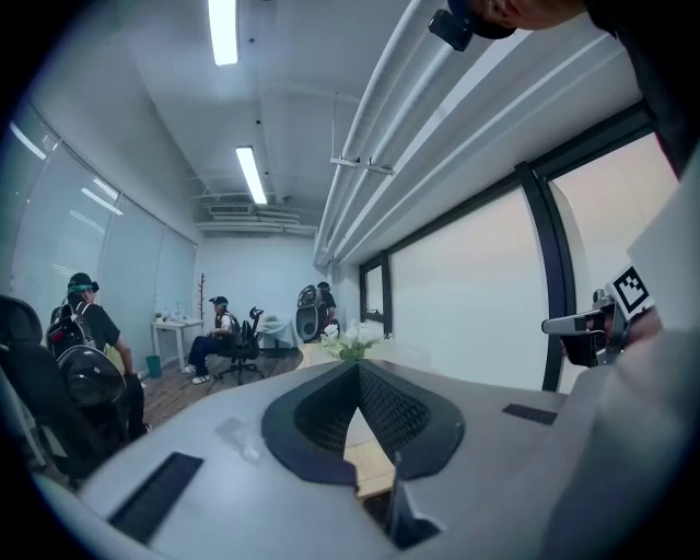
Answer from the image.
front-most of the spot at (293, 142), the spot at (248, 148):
spot at (248, 148)
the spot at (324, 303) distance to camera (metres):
2.2
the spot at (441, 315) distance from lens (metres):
1.3
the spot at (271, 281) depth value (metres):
3.4
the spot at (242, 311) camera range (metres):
3.1
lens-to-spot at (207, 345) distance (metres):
1.7
